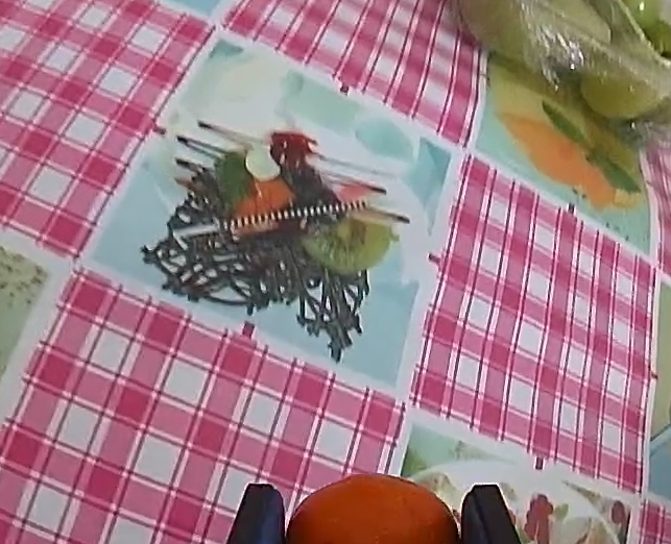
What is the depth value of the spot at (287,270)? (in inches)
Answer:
9.1 inches.
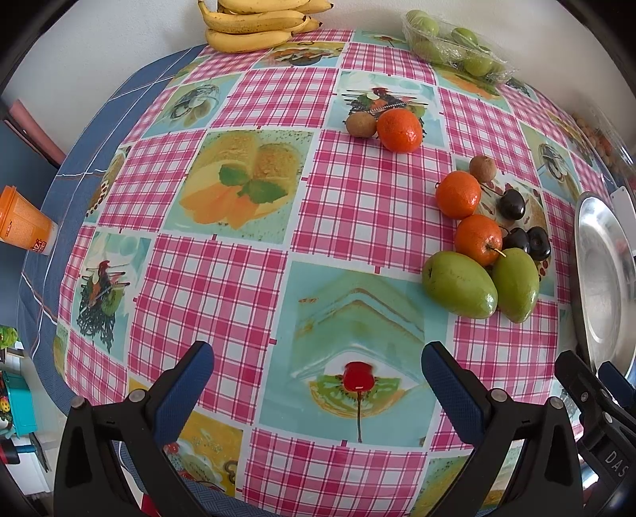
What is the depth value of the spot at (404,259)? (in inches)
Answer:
6.4 inches.
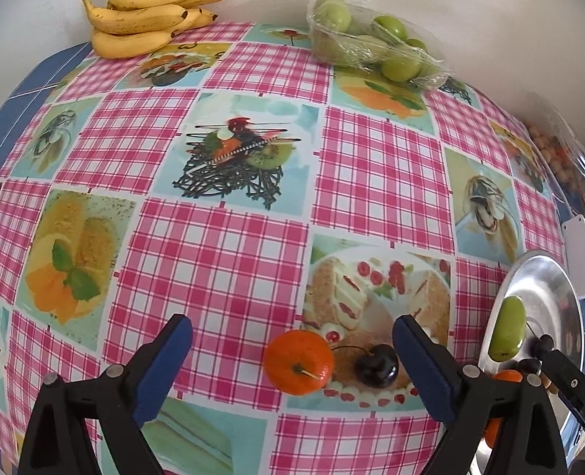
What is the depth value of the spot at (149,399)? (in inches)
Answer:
2.5 inches.
